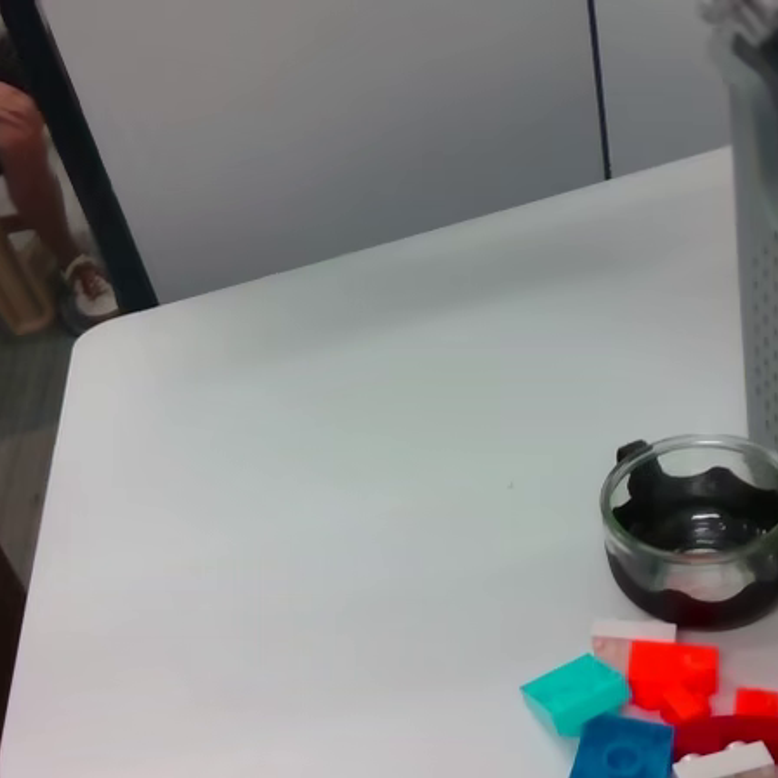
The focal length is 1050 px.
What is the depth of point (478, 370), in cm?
60.4
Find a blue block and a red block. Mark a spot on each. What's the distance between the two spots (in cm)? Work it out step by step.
Blue block: at (584, 690), depth ≈ 39.4 cm
Red block: at (754, 702), depth ≈ 38.2 cm
Gap across the image ≈ 5.9 cm
Depth gap = 39.4 − 38.2 = 1.2 cm
Distance = √(gap across the image² + depth gap²) = √(5.9² + 1.2²) = 6.0 cm
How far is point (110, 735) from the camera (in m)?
0.449
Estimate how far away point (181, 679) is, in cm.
46.5
